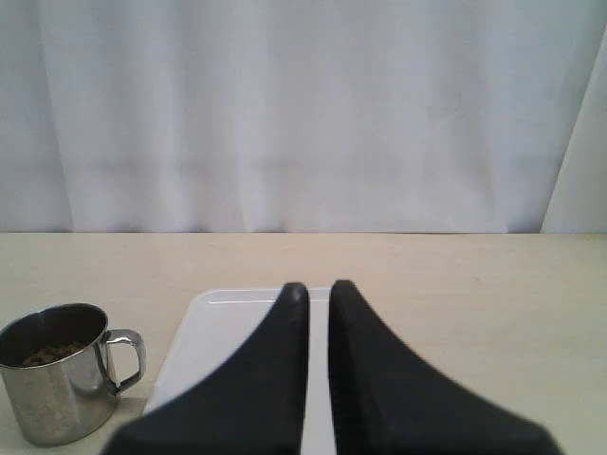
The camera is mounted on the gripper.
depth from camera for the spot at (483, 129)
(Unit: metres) approx. 0.667 meters
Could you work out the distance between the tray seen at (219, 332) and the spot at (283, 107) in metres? approx. 0.321 meters
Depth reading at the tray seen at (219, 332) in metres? approx. 0.505 meters
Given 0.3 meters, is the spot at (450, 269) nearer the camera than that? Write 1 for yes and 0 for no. 0
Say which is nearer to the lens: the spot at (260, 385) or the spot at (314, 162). the spot at (260, 385)
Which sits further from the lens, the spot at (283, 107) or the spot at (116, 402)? the spot at (283, 107)
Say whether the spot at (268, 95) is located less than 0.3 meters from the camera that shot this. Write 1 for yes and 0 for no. 0
